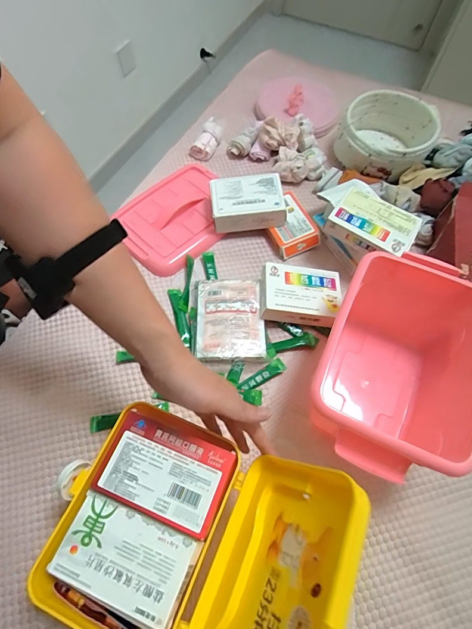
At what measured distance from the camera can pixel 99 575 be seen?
0.353 metres

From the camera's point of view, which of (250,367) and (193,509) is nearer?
(193,509)

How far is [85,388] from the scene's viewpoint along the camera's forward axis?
1.887 feet

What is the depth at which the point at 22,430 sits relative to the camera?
0.536m

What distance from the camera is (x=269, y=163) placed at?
2.684ft

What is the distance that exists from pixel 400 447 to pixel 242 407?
0.182 meters

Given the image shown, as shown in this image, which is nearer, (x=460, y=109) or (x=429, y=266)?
(x=429, y=266)

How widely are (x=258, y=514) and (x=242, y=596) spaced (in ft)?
0.235

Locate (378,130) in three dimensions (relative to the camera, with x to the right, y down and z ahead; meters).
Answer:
(0.346, -0.447, 0.854)

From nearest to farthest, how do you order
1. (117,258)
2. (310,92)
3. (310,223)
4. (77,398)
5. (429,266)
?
(117,258), (429,266), (77,398), (310,223), (310,92)

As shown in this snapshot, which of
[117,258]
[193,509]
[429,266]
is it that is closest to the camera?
[117,258]

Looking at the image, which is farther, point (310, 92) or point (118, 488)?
point (310, 92)

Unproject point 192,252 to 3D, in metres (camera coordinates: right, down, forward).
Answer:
(-0.085, -0.121, 0.685)

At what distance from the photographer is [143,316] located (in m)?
0.343

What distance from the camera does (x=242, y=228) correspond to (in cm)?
68.4

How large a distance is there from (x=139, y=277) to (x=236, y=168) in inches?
22.92

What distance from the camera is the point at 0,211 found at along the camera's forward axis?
291 mm

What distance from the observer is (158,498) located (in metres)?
0.375

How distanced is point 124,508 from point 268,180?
587mm

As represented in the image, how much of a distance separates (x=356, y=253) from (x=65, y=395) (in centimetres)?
55.7

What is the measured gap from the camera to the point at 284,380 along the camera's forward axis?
1.914 feet

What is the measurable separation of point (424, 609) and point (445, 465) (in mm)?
233

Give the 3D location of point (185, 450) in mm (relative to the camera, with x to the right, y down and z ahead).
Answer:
(-57, 153, 397)
